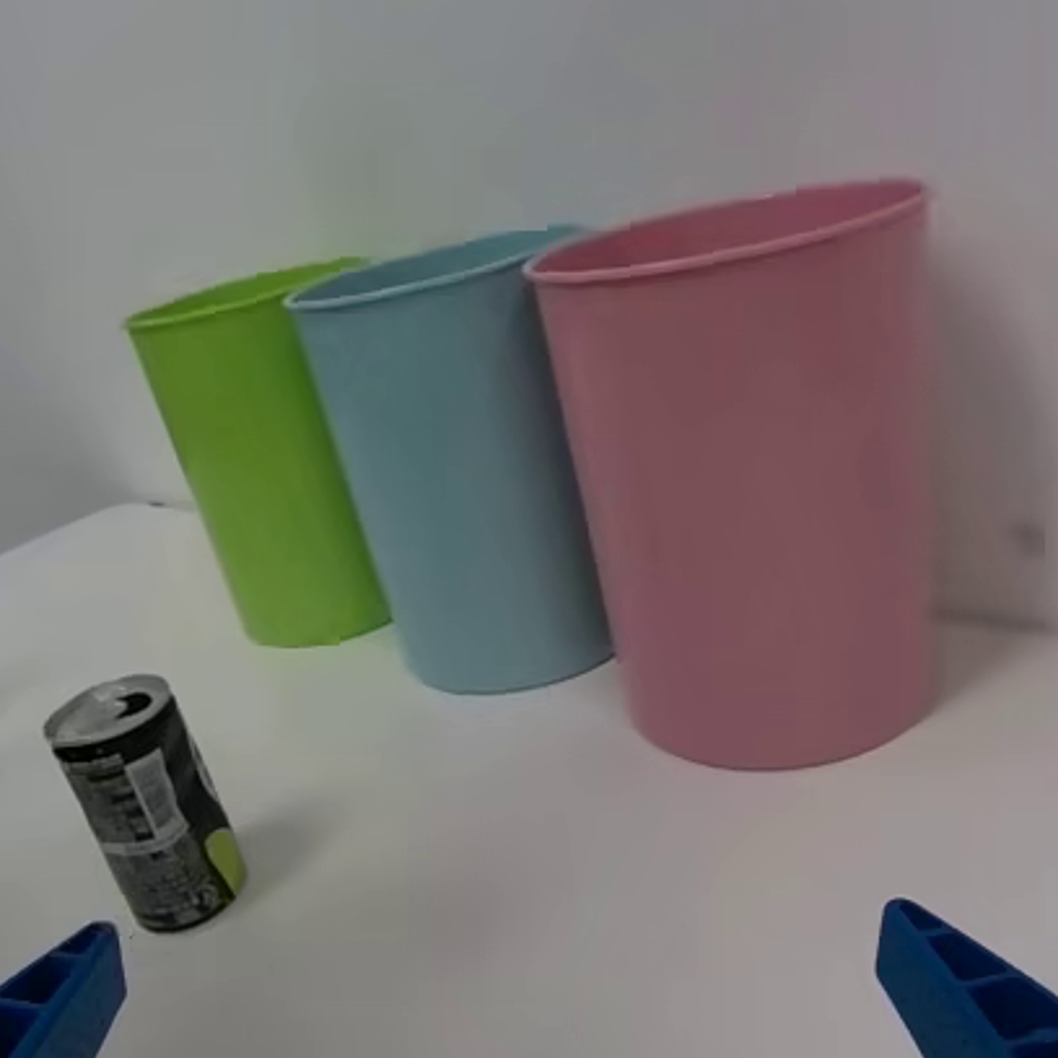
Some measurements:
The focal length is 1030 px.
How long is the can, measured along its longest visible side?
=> 4.5 inches
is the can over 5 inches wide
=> nope
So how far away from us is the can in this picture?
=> 16.2 inches
